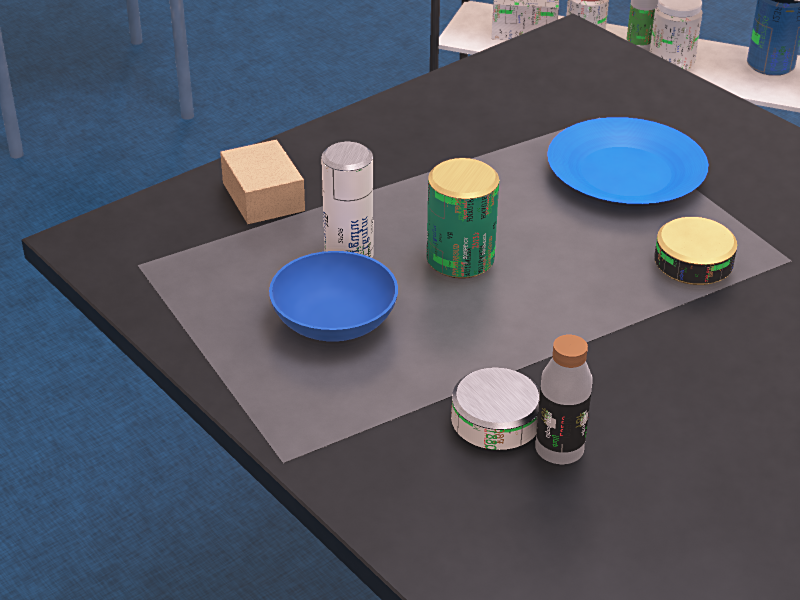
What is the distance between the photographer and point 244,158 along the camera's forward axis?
1.627 m

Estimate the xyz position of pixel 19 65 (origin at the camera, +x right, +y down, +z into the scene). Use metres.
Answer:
(-0.890, -0.548, 3.325)

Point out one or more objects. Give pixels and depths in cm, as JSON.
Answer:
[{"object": "can", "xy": [695, 250], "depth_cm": 150.7}, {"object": "box", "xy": [262, 181], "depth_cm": 158.9}]

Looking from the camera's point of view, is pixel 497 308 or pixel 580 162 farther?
pixel 580 162

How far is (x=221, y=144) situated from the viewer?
3059mm

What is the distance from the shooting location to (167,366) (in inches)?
55.44

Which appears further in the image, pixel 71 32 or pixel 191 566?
pixel 71 32

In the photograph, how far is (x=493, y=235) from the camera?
150.8cm

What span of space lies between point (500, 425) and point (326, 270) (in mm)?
299

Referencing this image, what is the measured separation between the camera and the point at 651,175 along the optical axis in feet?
5.500

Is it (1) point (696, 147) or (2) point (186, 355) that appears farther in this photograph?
(1) point (696, 147)

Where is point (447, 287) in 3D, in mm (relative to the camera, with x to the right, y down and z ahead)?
(50, -13, 1511)

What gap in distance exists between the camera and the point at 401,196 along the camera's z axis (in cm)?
164.5

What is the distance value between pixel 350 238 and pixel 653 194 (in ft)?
1.233

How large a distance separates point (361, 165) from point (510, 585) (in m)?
0.478

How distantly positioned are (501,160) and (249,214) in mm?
321

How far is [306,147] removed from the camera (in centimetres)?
172.9

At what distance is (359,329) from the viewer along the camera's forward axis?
4.593 ft
